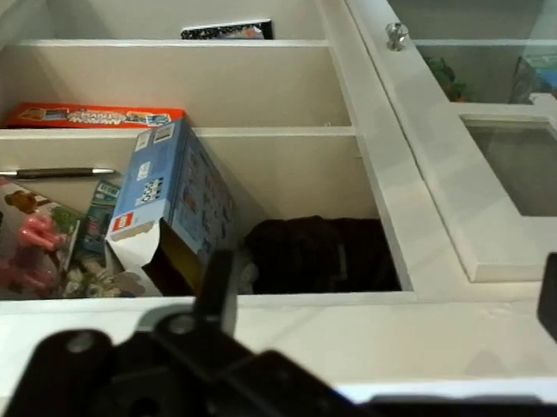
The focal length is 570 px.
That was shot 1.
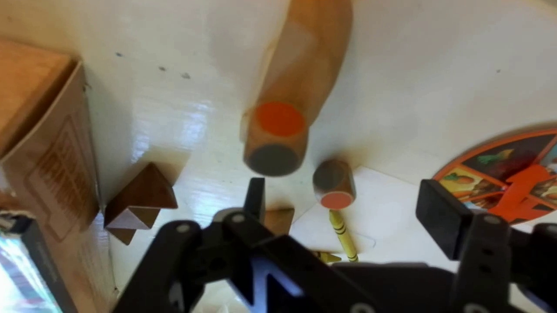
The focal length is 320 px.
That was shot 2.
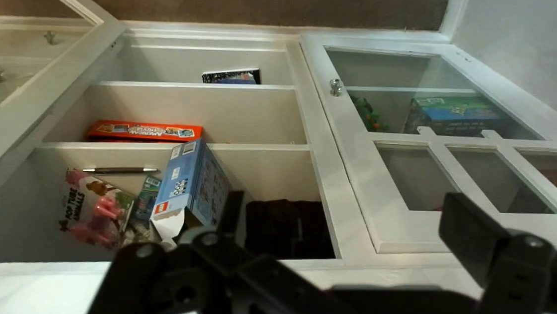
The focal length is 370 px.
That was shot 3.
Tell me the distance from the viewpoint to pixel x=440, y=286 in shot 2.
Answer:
3.4 in.
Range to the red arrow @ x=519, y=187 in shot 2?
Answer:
6.7 in.
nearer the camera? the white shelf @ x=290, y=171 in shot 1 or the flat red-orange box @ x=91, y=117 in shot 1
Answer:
The white shelf.
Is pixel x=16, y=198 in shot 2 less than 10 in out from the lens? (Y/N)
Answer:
Y.
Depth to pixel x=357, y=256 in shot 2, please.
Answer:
10.0 in.
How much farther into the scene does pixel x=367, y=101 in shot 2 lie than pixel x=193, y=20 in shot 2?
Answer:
1.1 in.
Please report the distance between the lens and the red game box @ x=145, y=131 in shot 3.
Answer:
35.7 in.
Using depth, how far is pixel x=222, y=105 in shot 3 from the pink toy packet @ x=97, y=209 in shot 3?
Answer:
15.4 in.
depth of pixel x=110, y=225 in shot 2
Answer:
7.2 in.
